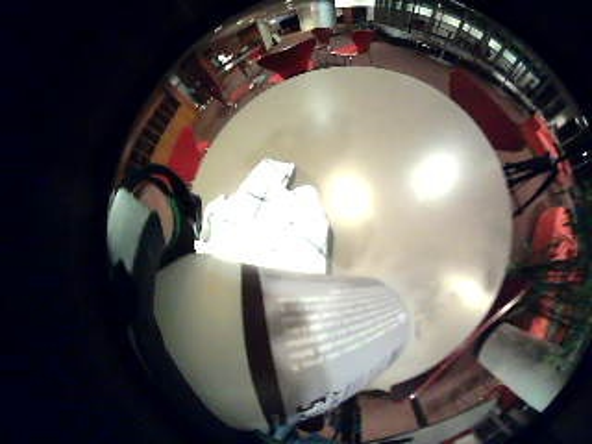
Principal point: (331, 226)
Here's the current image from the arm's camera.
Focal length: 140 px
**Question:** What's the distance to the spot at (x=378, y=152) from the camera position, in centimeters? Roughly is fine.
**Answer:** 23 centimeters

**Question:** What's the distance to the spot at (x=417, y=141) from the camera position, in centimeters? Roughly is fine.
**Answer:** 21 centimeters

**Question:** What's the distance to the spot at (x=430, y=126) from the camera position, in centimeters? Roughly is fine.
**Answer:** 21 centimeters

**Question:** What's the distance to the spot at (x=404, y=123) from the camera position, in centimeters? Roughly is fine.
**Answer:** 22 centimeters

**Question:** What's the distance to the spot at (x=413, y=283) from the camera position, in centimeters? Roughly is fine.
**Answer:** 21 centimeters

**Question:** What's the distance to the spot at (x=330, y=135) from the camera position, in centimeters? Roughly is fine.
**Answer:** 25 centimeters

